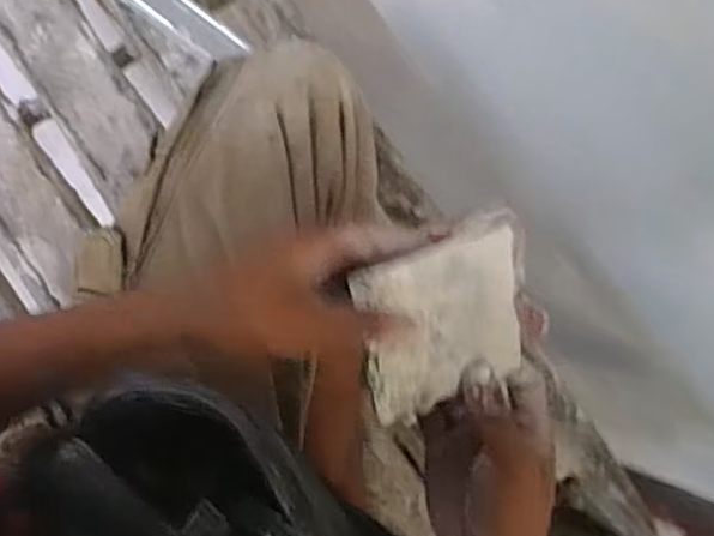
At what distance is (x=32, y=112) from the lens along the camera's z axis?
0.621m

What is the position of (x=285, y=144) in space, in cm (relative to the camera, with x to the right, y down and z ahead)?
(-5.1, -8.5, 51.0)

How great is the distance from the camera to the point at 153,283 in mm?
493

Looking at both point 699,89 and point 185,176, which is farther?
point 699,89

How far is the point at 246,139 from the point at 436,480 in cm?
25.8

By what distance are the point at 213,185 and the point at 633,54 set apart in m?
0.331

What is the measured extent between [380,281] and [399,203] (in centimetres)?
23.4

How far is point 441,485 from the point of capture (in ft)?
1.705

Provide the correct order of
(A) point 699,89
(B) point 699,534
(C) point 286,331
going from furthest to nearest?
(B) point 699,534 > (A) point 699,89 > (C) point 286,331

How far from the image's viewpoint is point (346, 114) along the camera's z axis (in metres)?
0.537

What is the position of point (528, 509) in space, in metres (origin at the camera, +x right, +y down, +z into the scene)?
(0.099, 0.148, 0.510)

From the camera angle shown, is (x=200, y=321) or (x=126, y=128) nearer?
(x=200, y=321)

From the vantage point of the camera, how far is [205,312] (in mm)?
491

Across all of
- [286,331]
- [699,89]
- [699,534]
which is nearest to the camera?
[286,331]

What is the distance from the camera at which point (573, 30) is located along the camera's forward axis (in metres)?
0.637

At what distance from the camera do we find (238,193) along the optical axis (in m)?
0.500

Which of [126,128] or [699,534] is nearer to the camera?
[126,128]

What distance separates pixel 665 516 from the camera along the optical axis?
2.396 feet

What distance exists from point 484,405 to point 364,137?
0.202m

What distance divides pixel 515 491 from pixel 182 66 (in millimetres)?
414

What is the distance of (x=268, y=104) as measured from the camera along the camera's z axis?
511 millimetres

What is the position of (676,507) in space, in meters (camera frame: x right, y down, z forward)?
(0.258, 0.202, 0.730)

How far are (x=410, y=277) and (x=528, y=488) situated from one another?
0.513 ft
